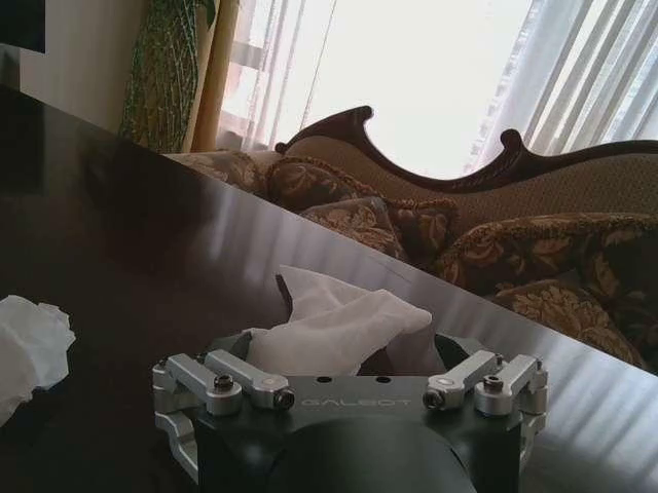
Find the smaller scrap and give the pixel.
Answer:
(30, 346)

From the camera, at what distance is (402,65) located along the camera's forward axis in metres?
2.046

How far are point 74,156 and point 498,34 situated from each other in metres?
2.011

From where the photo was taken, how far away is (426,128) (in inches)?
81.60

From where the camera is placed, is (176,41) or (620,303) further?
(176,41)

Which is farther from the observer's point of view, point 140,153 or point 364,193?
point 364,193

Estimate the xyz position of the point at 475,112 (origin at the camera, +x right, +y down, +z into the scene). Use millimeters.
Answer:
(739, -670, 1963)

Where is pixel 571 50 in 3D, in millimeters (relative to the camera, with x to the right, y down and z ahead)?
(1087, -875, 1758)

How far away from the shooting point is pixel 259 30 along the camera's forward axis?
7.762 feet

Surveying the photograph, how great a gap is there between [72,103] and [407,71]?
1.909 metres

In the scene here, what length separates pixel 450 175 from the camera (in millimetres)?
2079

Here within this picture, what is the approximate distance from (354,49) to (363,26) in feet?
0.395

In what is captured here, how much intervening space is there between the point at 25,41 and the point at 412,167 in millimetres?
1910

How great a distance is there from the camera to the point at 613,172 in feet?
4.192

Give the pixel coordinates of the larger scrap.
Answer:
(344,321)

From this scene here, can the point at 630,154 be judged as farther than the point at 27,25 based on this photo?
No

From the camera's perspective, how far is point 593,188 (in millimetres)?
1291

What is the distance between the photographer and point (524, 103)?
1.872 m

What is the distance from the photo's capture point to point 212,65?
239.6 cm
